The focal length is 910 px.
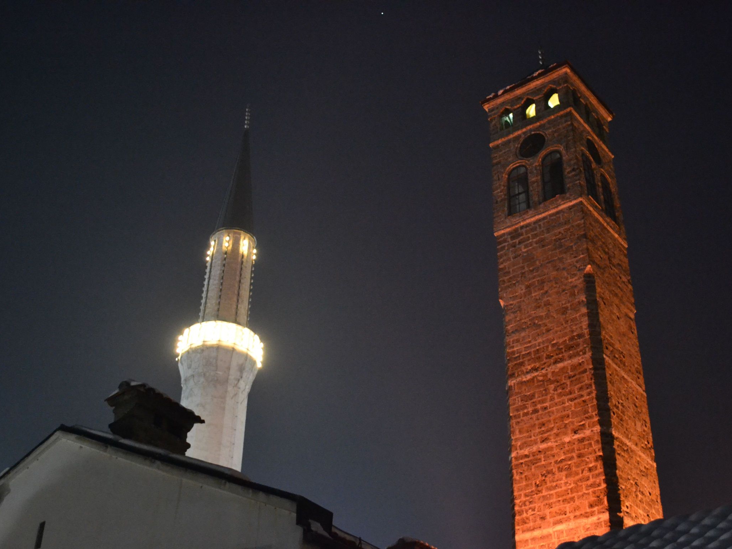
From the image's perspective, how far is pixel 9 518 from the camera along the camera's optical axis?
1156cm

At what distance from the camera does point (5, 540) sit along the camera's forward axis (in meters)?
11.4

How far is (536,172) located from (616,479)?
6892 millimetres

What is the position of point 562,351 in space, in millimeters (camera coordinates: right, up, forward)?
(3352, -1306, 15400)

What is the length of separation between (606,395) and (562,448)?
111cm

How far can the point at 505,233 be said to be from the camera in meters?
17.7

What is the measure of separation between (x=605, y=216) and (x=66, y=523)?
37.8ft

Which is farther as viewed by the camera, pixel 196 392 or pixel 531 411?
pixel 196 392

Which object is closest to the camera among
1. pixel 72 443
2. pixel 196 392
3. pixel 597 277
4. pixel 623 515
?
pixel 72 443

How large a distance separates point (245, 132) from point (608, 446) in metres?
32.4

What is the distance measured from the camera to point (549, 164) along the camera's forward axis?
59.8 feet

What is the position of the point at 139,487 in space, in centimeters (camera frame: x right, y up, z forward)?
(-259, -244, 1041)

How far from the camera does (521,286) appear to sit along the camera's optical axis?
1667 centimetres

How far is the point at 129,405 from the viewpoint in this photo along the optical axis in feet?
41.7

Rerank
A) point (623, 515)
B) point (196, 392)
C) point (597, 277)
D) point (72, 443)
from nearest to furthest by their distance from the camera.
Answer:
point (72, 443), point (623, 515), point (597, 277), point (196, 392)

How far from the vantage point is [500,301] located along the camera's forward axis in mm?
16894

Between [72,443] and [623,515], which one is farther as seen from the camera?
[623,515]

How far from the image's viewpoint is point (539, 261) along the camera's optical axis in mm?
16730

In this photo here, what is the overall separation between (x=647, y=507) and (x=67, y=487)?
8.88 metres

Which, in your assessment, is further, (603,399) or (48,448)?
(603,399)

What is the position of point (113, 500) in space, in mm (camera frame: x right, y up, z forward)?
(-2942, -2631, 10581)

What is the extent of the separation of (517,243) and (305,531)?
31.4 ft

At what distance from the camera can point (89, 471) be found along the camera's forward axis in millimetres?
11016
